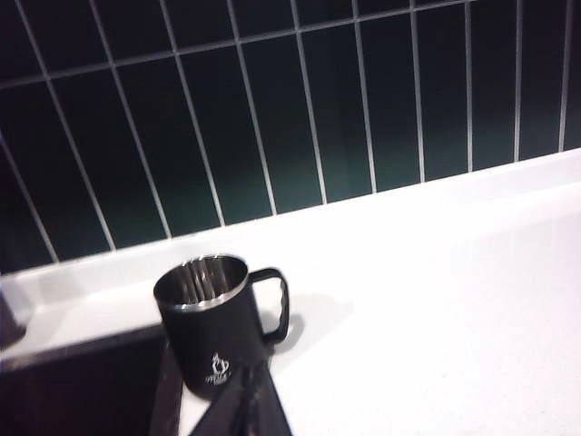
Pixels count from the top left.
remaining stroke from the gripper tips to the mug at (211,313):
18 centimetres
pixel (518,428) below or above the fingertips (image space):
Below
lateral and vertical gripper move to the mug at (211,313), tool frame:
Left 6 centimetres; down 16 centimetres
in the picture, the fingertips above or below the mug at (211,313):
Below
